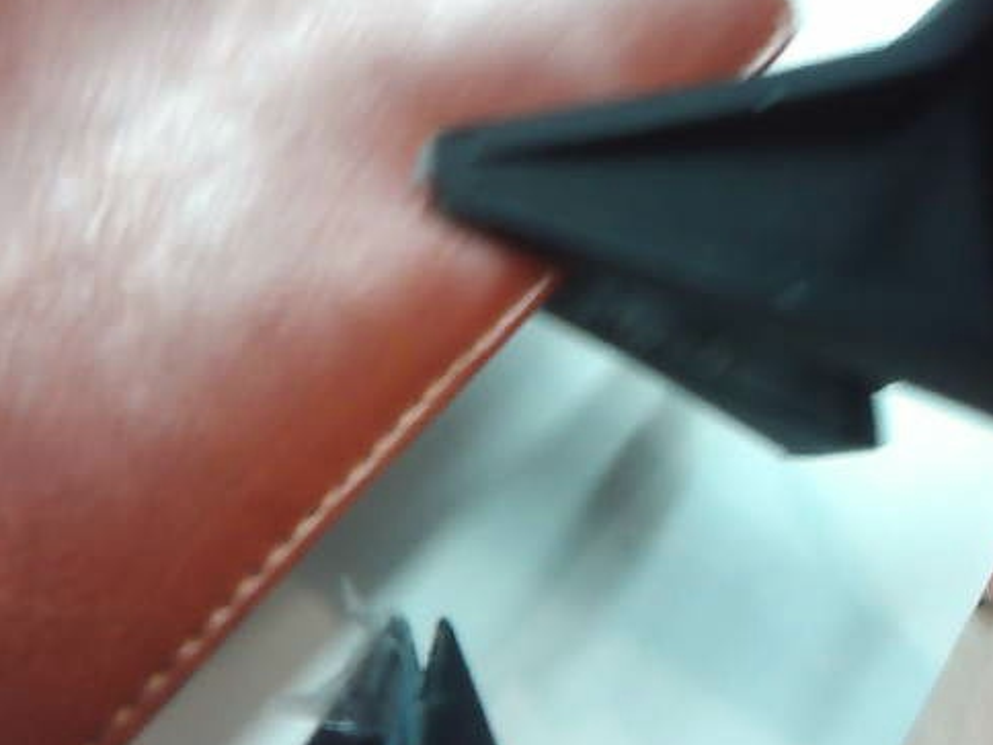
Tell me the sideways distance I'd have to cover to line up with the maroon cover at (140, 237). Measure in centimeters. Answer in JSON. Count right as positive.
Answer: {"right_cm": -3.4}
